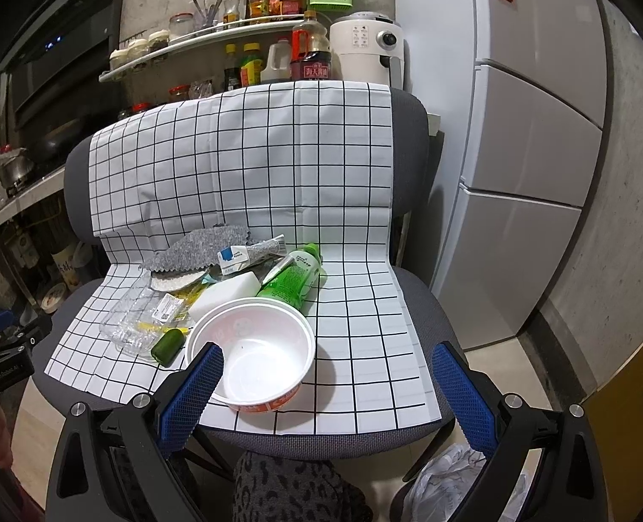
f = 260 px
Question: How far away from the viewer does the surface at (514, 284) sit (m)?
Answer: About 0.578m.

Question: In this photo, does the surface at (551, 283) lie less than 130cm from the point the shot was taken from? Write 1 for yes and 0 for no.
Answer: 1

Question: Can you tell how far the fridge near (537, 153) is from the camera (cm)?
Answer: The depth is 36.7cm.

